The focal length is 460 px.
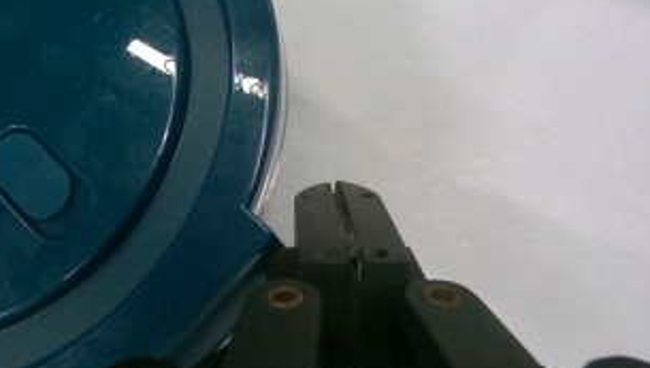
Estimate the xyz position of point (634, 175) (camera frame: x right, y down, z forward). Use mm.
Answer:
(101, -3, 158)

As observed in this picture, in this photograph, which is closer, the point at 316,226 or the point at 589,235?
the point at 316,226

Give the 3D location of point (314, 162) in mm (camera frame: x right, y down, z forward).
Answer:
(-4, -7, 164)

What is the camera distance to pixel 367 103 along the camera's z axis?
169mm

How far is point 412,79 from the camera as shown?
0.560 ft

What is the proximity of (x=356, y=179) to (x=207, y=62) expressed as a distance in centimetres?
8.3

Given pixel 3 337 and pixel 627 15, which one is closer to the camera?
pixel 3 337

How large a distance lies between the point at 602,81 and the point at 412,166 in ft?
0.24

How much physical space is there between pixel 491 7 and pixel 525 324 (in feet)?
0.37

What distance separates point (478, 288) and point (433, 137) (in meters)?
0.05

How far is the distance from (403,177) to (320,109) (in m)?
0.04

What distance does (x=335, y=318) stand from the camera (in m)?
0.08

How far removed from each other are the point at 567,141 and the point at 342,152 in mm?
76

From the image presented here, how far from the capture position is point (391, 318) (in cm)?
7.8

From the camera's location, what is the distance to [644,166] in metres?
0.16

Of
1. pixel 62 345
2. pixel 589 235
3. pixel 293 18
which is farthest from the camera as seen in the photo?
pixel 293 18

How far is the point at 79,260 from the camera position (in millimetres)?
79

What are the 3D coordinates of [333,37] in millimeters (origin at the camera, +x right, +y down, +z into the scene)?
(3, -56, 177)

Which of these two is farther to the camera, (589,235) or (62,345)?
(589,235)

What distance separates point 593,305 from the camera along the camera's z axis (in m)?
0.15

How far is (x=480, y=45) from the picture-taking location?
17.3 cm

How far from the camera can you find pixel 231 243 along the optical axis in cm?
8.0

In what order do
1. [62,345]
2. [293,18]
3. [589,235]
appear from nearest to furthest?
1. [62,345]
2. [589,235]
3. [293,18]
